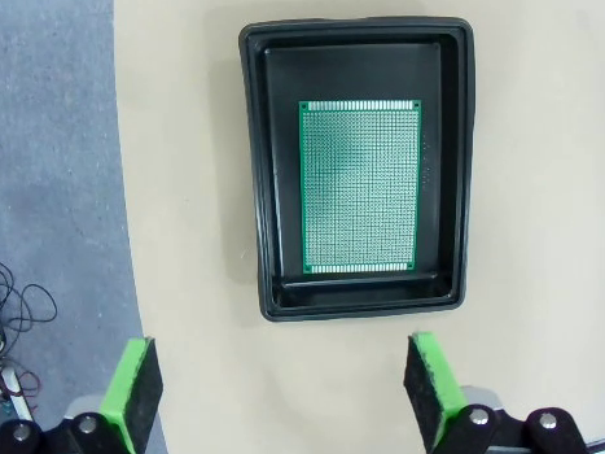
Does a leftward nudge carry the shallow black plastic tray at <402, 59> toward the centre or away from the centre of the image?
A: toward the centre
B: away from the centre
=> A
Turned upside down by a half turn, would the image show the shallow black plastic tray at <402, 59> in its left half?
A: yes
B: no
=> A
